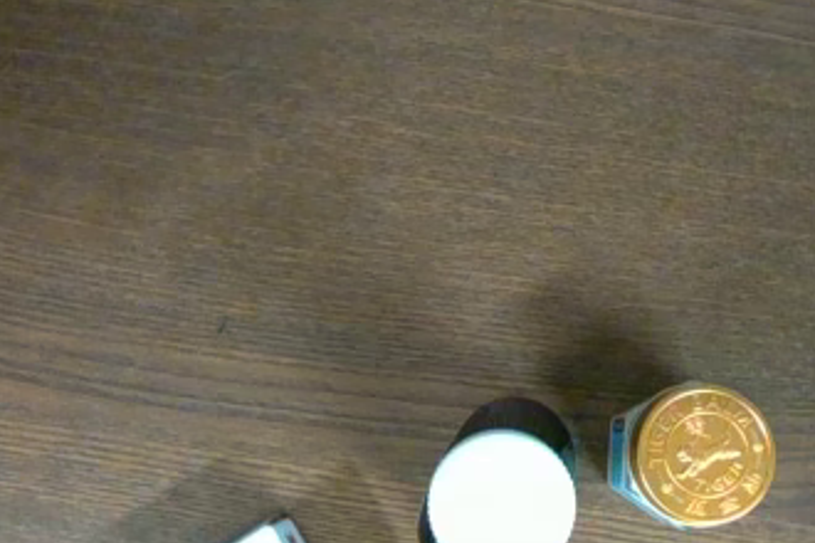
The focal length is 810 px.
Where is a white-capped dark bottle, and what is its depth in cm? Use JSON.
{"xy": [500, 504], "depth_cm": 16.2}
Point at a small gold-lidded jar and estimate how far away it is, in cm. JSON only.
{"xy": [692, 452], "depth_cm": 22.0}
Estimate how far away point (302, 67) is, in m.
0.29
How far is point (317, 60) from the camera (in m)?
0.29
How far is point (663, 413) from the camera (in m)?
0.22
